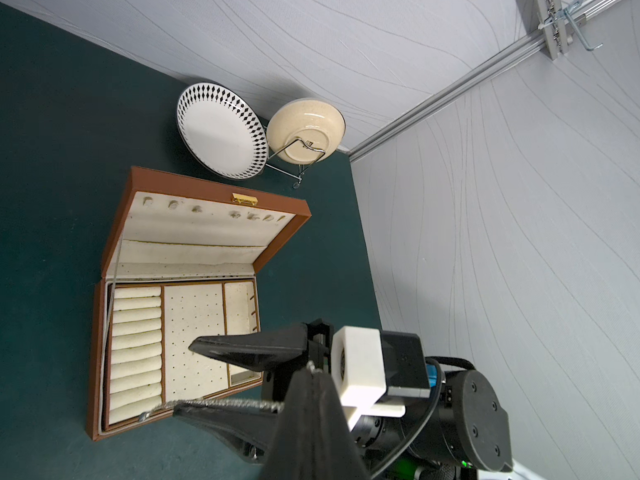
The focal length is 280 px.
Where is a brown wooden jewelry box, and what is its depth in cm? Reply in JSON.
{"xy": [198, 234], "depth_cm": 38.5}
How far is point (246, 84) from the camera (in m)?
0.648
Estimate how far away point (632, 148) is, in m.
0.518
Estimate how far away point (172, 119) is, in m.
0.546
